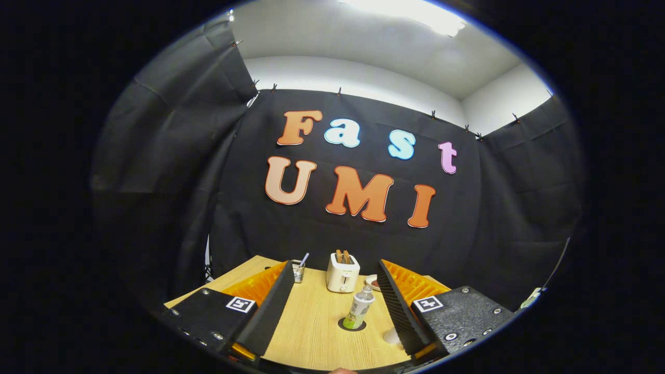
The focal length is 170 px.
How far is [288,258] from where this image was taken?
2.818 ft

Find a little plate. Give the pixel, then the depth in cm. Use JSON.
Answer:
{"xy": [372, 282], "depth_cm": 67.9}

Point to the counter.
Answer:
(311,332)

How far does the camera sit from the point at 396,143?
98.9 centimetres

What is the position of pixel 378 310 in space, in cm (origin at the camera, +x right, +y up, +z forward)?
(14.7, -46.8, 44.6)

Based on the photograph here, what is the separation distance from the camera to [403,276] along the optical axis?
110 millimetres

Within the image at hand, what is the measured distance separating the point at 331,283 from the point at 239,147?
3.439 ft

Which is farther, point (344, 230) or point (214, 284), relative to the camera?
point (344, 230)

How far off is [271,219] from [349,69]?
5.996ft

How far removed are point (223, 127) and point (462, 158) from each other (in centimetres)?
170.3

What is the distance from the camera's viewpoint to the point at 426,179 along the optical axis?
95.8 centimetres

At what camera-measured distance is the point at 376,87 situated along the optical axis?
1.306 metres

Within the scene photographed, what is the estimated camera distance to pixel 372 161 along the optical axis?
0.953 m

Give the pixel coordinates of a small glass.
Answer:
(297, 271)

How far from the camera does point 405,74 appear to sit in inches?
56.59

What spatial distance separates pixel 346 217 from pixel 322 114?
0.785 m

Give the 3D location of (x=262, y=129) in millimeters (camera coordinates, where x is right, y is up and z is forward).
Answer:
(-499, 498, 991)

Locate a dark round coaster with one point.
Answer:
(343,324)

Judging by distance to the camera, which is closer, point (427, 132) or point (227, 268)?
point (227, 268)

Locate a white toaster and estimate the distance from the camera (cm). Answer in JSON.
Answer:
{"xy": [342, 273], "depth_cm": 59.0}

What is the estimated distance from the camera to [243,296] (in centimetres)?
7.7
